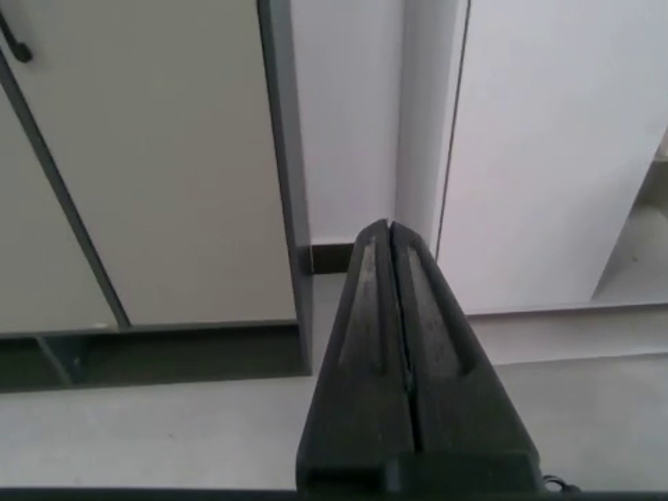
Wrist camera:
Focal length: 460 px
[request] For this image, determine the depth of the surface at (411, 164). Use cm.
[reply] 67.5 cm
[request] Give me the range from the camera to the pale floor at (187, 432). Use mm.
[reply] 681 mm
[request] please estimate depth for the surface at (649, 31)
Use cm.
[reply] 44.2 cm
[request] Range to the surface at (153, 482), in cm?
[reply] 62.5 cm
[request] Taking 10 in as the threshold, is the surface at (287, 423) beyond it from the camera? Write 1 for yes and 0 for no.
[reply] 1
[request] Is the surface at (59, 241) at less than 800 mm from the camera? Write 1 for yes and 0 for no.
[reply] 1
